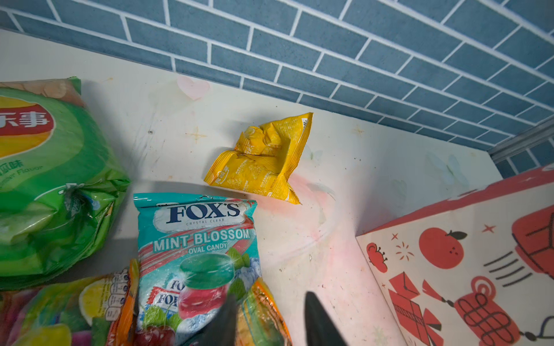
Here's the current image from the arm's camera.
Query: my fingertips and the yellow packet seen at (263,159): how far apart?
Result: approx. 17.3 cm
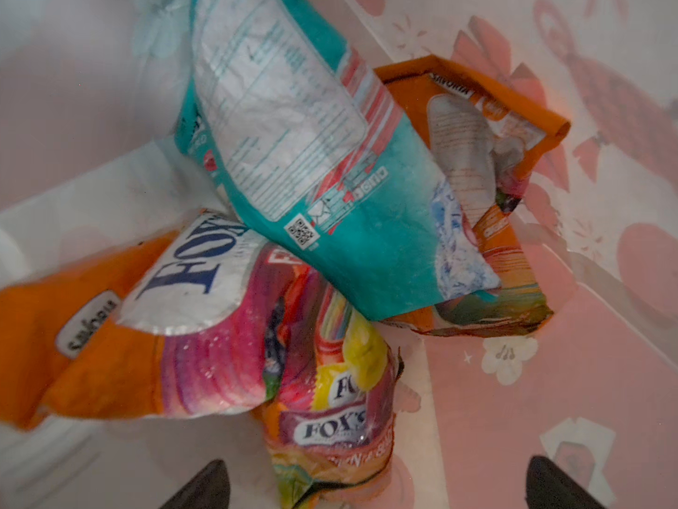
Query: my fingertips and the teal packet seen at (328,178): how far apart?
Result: approx. 9.3 cm
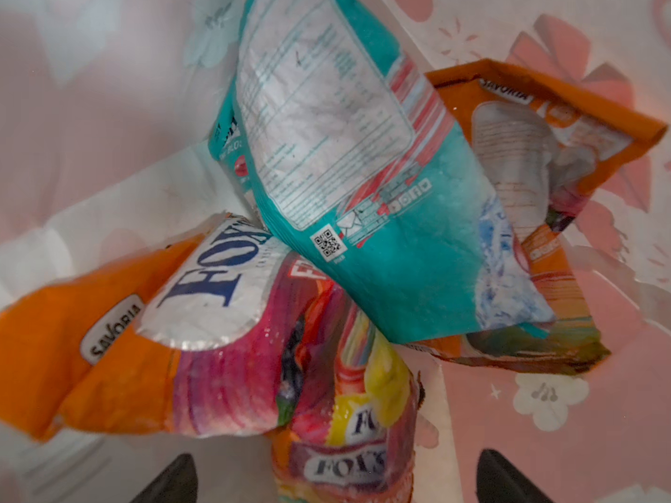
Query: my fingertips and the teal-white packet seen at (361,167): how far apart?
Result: approx. 8.5 cm
